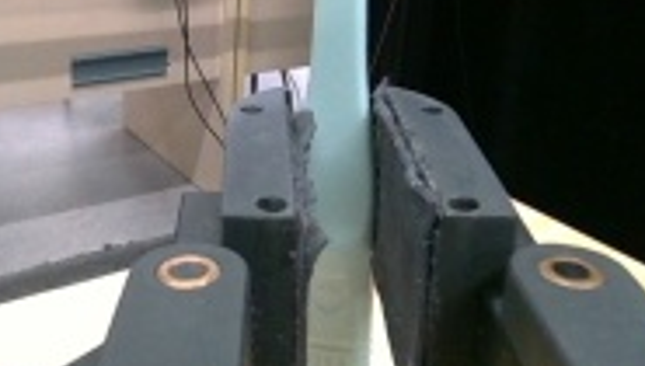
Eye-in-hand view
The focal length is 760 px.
Query: Estimate depth: the point at (367,256). [meters]
Result: 0.11 m
Query: Distance between the point at (639,26) and the point at (632,36) please
[meters]
Result: 0.02 m
Query: From the viewpoint of this shot, is the point at (378,221) under 0.07 m away? Answer yes or no.
Result: No
Query: The point at (266,245) or the point at (120,5): which one is farther away from the camera?
Result: The point at (120,5)
